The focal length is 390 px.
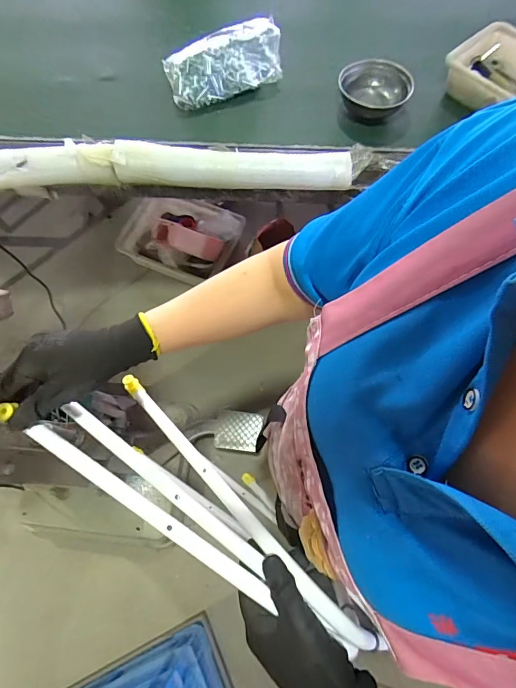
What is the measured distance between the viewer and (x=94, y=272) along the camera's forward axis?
5.819 ft

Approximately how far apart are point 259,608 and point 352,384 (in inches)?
9.35

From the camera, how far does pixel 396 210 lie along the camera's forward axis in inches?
10.62

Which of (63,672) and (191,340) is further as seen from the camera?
(63,672)

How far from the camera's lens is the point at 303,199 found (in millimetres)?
886

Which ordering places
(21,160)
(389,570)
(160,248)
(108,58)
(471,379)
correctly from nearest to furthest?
(471,379), (389,570), (21,160), (108,58), (160,248)

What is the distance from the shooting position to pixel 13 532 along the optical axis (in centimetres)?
132.9

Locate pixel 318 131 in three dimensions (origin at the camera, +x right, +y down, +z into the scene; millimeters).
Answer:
(159, -559, 1015)

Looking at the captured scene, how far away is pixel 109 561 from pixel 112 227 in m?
1.522

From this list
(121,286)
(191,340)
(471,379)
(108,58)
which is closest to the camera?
(471,379)

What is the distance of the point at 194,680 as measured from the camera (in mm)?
913

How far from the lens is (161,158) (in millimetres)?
810

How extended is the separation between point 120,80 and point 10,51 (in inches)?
11.59

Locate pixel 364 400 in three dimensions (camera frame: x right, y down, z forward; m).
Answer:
(0.065, 0.034, 0.235)

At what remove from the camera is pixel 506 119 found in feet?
0.719

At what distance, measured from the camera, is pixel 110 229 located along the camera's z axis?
6.500 ft

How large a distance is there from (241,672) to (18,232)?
207.5 cm

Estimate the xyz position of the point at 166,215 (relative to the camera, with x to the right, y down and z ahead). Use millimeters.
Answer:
(-452, -634, 1900)

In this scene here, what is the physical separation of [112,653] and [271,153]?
1.515 m

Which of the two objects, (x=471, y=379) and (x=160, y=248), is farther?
(x=160, y=248)

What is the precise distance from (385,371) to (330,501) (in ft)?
0.319

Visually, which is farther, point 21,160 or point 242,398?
point 242,398

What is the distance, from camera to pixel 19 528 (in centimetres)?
132.6
